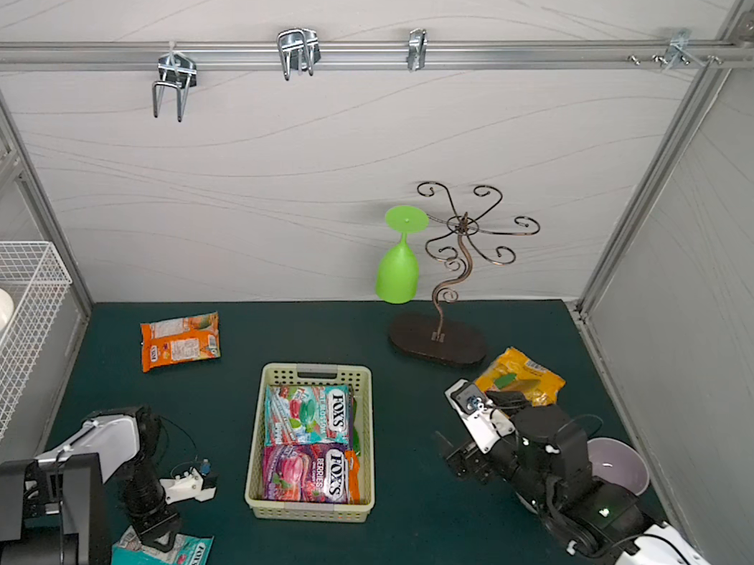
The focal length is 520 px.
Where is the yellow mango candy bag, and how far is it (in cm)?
(511, 371), 106.5 cm
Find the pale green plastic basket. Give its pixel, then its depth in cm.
(311, 441), 93.9 cm
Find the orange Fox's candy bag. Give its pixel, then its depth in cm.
(168, 340), 115.1 cm
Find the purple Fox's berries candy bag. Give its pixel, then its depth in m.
(310, 472), 0.906 m
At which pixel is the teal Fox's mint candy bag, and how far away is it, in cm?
(296, 414), 96.8 cm
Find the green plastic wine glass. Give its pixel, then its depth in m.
(396, 277), 0.977 m
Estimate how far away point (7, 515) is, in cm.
48.0
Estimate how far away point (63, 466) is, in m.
0.496
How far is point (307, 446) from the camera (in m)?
0.942
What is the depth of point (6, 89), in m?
0.884
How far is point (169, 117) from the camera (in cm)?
76.1
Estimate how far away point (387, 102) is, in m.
0.915
